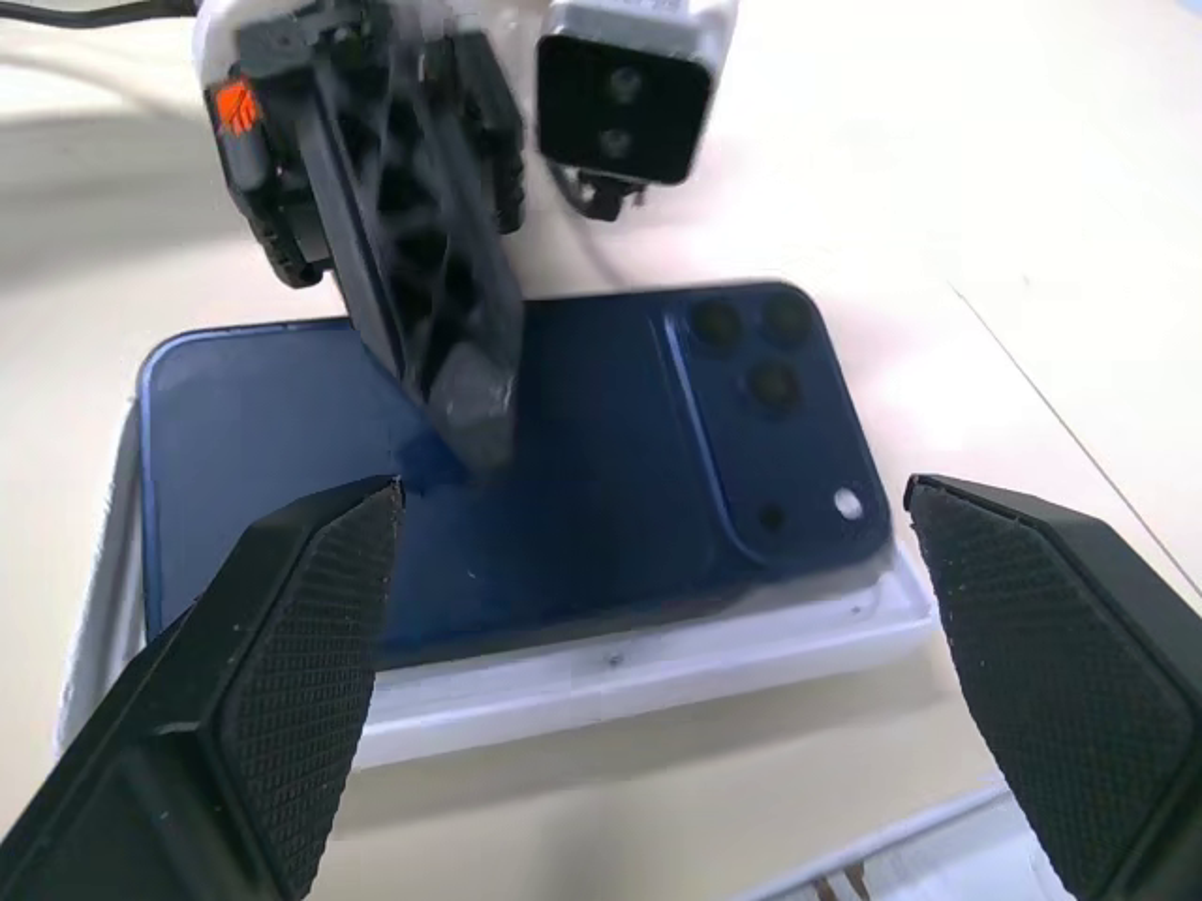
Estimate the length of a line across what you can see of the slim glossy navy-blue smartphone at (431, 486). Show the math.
Real size ≈ 16.0 cm
Opposite edges: (144, 512), (866, 448)
Size in pixels = √((866 - 144)² + (512 - 448)²) = 725 px
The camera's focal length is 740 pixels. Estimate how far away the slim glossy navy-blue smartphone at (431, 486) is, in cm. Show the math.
Depth = focal length · real size / size in pixels = 740 · 16.0 / 725 = 16.3 cm
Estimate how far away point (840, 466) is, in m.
0.18
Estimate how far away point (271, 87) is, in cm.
12.3
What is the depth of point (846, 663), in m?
0.17
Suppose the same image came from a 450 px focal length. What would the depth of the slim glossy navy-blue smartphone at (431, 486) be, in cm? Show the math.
Depth = focal length · real size / size in pixels = 450 · 16.0 / 725 = 9.9 cm
